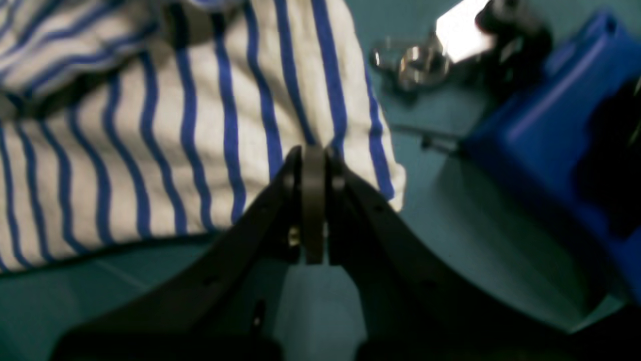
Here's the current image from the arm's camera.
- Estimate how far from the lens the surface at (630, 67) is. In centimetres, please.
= 11.9
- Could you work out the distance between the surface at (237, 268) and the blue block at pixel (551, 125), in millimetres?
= 141
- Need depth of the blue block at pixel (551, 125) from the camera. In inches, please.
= 4.7
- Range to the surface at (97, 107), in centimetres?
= 13.5
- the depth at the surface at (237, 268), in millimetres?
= 60
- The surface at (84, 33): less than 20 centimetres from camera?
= yes
